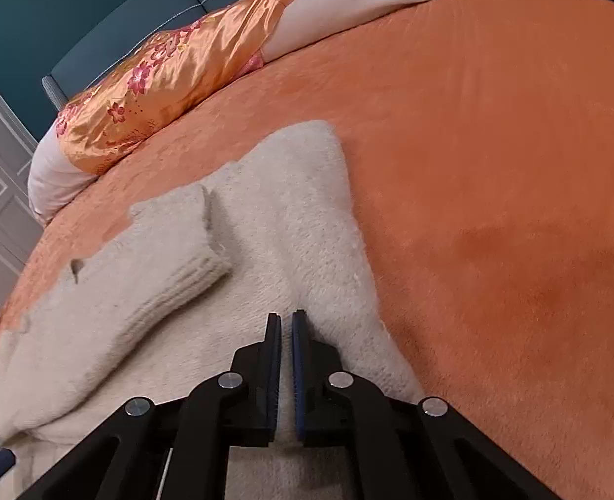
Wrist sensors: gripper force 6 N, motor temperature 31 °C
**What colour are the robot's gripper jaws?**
Black

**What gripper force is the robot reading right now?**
6 N

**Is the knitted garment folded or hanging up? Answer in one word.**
Folded

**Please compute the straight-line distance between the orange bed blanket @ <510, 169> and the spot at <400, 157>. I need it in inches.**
about 2.7 in

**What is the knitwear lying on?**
The orange bed cover

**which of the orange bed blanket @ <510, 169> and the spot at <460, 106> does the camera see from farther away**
the spot at <460, 106>

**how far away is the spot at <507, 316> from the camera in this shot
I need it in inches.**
about 3.6 in

